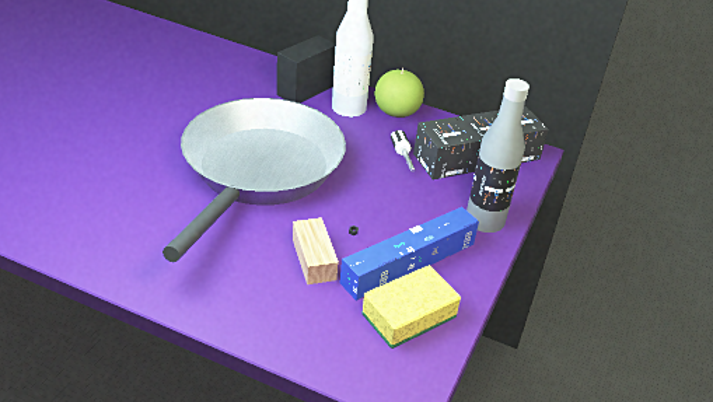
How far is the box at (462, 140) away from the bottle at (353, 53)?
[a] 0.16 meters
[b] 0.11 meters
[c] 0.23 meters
[c] 0.23 meters
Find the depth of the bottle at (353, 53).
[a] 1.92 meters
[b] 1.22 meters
[b] 1.22 meters
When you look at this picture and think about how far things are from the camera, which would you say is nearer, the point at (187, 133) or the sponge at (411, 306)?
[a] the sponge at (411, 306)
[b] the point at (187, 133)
[a] the sponge at (411, 306)
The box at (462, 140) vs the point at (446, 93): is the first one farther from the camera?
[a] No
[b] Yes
[a] No
